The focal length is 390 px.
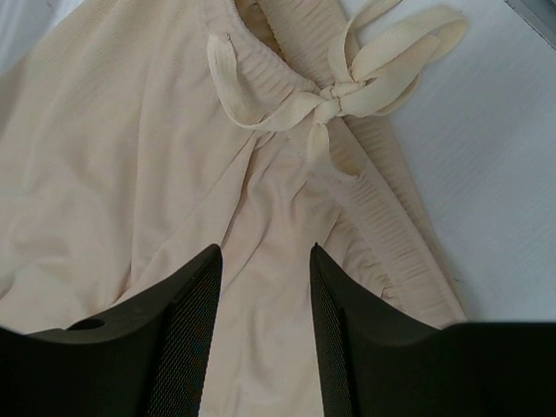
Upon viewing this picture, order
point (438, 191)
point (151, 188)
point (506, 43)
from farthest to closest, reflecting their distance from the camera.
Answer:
1. point (151, 188)
2. point (438, 191)
3. point (506, 43)

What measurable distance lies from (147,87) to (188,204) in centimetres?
7.6

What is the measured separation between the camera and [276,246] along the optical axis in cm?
26.4

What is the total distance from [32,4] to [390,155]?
0.22 meters

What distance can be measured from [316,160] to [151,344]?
15.0 cm

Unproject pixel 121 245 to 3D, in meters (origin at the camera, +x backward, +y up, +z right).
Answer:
(-0.277, -0.026, -0.111)

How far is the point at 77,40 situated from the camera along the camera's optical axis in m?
0.23

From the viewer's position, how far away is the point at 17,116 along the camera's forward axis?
24.9cm

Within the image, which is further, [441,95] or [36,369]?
[441,95]

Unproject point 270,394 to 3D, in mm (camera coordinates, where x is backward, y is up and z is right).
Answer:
(-324, -156, -7)

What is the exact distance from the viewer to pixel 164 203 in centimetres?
25.9

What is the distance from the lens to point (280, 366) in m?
0.31

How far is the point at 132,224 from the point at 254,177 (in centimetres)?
9.6

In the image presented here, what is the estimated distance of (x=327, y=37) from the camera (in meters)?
0.20

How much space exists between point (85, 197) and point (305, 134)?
0.527ft

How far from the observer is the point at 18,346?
0.04 m

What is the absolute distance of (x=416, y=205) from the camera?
0.24 meters

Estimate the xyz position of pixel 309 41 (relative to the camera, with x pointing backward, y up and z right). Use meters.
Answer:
(-0.206, 0.089, 0.017)

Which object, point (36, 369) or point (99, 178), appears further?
point (99, 178)

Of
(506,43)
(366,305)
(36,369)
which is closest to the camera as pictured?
(36,369)

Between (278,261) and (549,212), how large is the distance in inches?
6.78

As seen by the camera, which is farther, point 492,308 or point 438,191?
point 492,308

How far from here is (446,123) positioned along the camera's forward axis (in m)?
0.22
